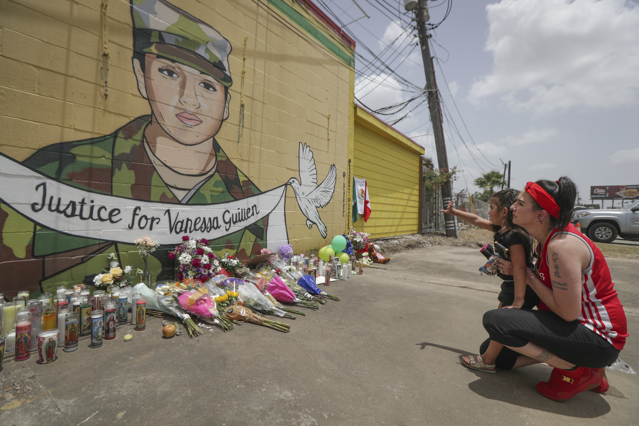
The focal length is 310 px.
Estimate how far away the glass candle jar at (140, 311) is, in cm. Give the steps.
Edges: (141, 296), (139, 330)
True size ≈ 33.9 cm
Size in the image = √((141 - 139)² + (330 - 296)²) = 34 px
Depth = focal length · true size / size in the image = 310 · 33.9 / 34 = 309.1 cm
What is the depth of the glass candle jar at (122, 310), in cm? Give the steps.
Edges: (122, 292), (121, 323)
True size ≈ 32.0 cm
Size in the image = √((122 - 121)² + (323 - 292)²) = 31 px
Depth = focal length · true size / size in the image = 310 · 32.0 / 31 = 320.0 cm
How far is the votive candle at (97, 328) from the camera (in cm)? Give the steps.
Edges: (97, 309), (96, 347)
True size ≈ 32.6 cm
Size in the image = √((97 - 96)² + (347 - 309)²) = 38 px
Depth = focal length · true size / size in the image = 310 · 32.6 / 38 = 265.9 cm
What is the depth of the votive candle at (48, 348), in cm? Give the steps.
Edges: (48, 329), (48, 363)
True size ≈ 25.6 cm
Size in the image = 363 - 329 = 34 px
Depth = focal length · true size / size in the image = 310 · 25.6 / 34 = 233.4 cm
